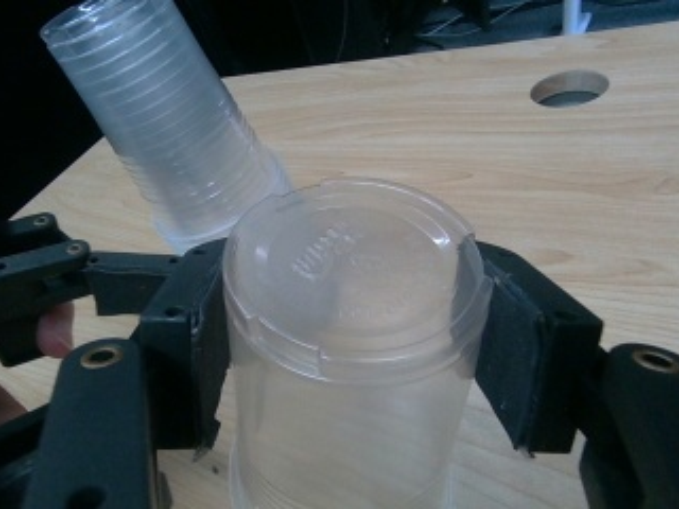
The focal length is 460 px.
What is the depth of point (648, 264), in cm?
22.0
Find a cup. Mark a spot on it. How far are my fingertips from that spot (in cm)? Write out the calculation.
Where the fingertips would meet: pixel (336, 280), depth ≈ 11.2 cm
Cup: pixel (359, 287), depth ≈ 8.7 cm
Ahead = object depth - fingertip depth = 8.7 - 11.2 = -2.5 cm
Right of the fingertips ≈ 0.2 cm
Down from the fingertips ≈ 0.0 cm
Distance = sqrt(ahead^2 + right^2 + down^2) = sqrt((-2.5)^2 + 0.2^2 + 0.0^2) = 2.5 cm
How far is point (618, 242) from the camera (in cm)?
23.3
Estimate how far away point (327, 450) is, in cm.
8.5
